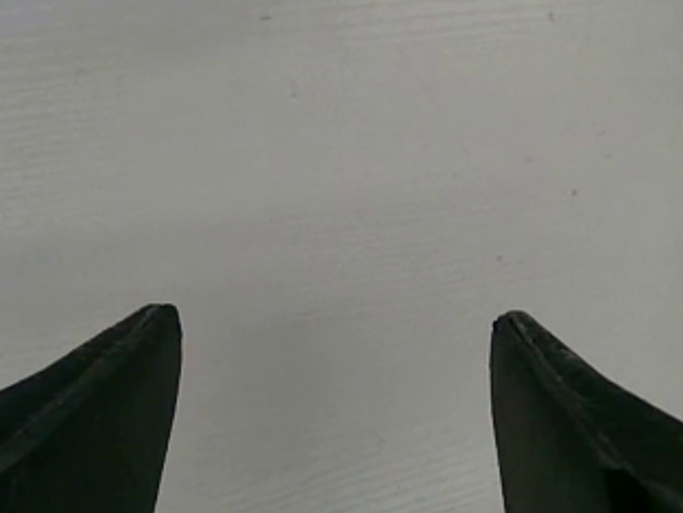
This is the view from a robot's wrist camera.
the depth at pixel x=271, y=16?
Pixel x=271, y=16 lies at roughly 10.8in from the camera.
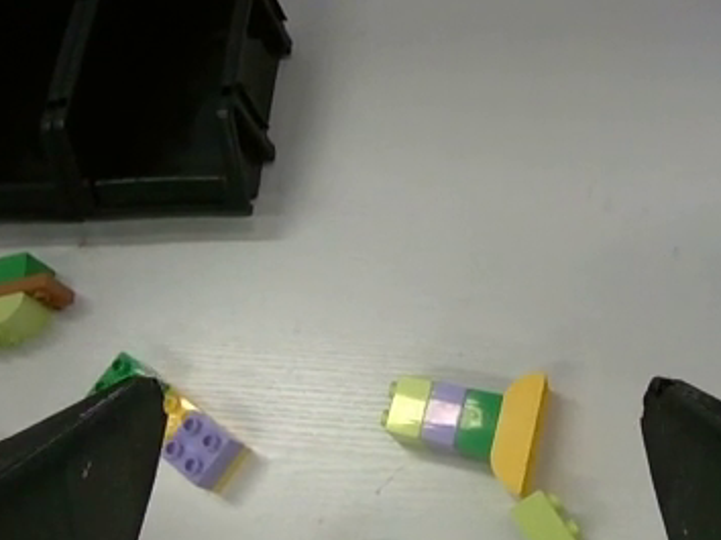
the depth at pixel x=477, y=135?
Pixel x=477, y=135 lies at roughly 20.2in from the camera.
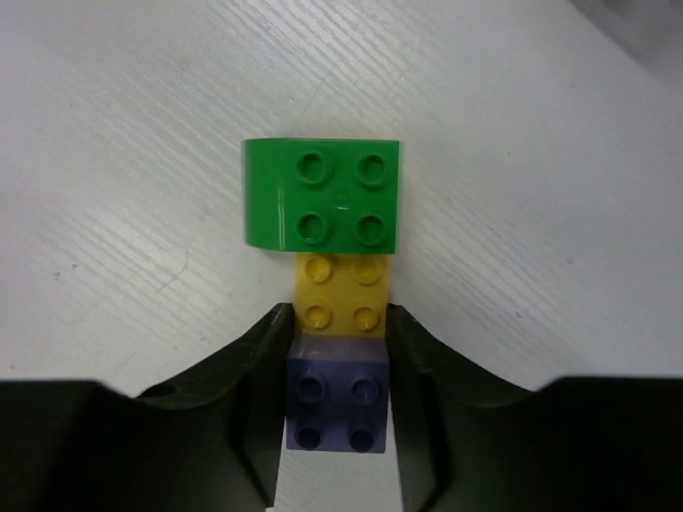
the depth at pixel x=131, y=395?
Pixel x=131, y=395 lies at roughly 6.3in from the camera.
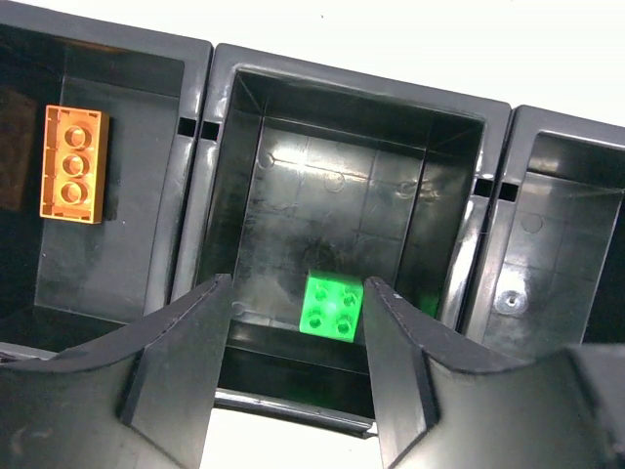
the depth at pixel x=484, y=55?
Pixel x=484, y=55 lies at roughly 8.5in from the camera.
